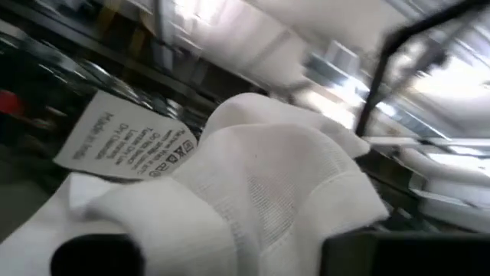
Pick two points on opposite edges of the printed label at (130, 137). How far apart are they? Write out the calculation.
Real span ≈ 7.1 cm
Endpoints: (115, 177), (142, 107)
Span in the image = √((142 - 115)² + (177 - 107)²) = 75 px
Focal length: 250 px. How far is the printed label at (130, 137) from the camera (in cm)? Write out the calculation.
Distance from the camera = focal length · real span / span in the image = 250 · 7.1 / 75 = 23.7 cm
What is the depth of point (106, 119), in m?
0.23
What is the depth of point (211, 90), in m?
4.44
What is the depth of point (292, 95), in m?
4.41
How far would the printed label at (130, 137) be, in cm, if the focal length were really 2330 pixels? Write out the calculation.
Distance from the camera = focal length · real span / span in the image = 2330 · 7.1 / 75 = 220.6 cm
